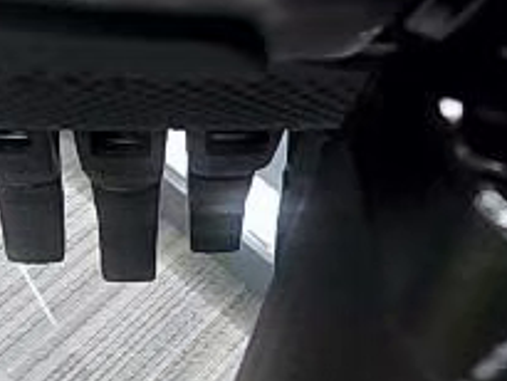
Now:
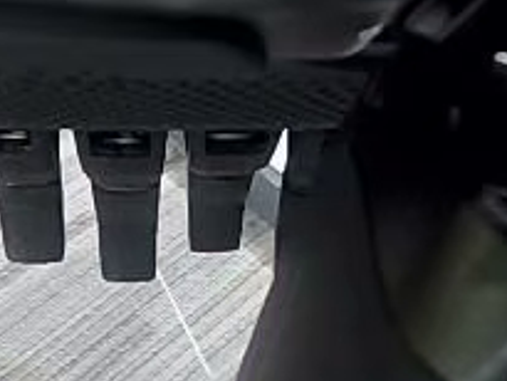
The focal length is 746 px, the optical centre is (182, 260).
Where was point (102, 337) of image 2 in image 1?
out of view
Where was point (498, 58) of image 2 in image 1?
on the gripper
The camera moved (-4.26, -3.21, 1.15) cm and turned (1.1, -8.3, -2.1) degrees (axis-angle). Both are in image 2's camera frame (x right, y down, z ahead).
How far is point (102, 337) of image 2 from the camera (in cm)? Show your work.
In image 1: out of view, so can't triangulate
Estimated depth ≈ 61.2 cm
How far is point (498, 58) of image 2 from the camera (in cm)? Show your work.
In image 1: it moves with the camera, so can't triangulate
Estimated depth ≈ 6.5 cm
